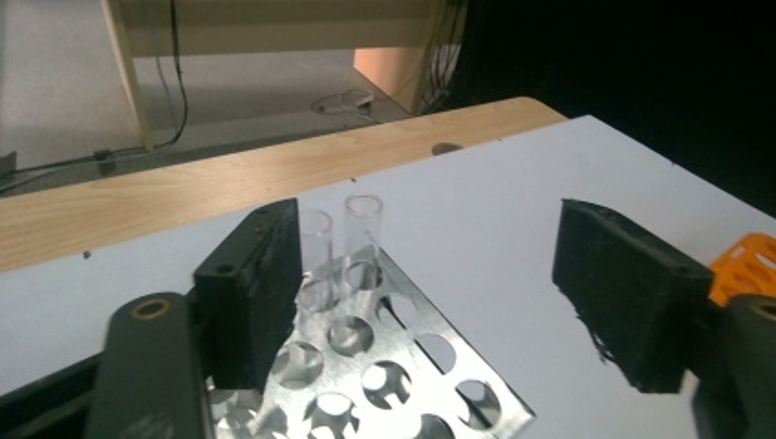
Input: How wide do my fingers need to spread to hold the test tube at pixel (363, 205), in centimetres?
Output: 1.4 cm
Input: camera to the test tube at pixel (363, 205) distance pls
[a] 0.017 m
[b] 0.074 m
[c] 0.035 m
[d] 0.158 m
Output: [d]
